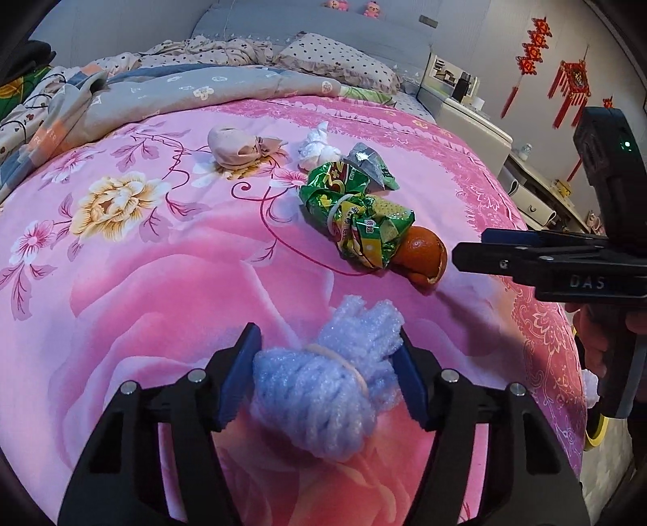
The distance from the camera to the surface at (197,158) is 25.0 centimeters.
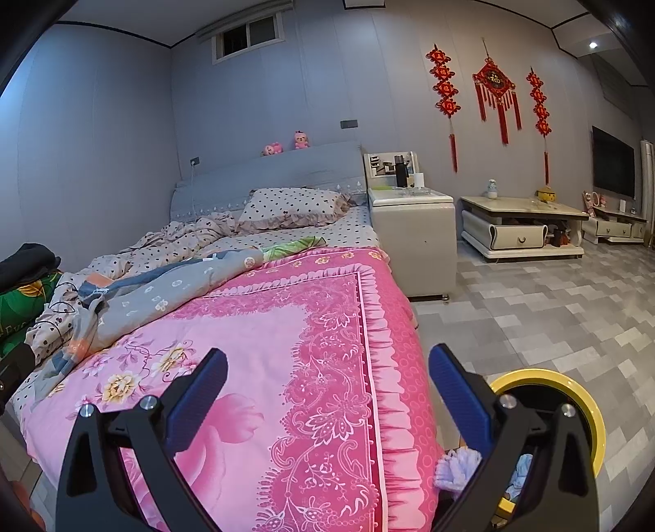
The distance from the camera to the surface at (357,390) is 32.0 centimeters.
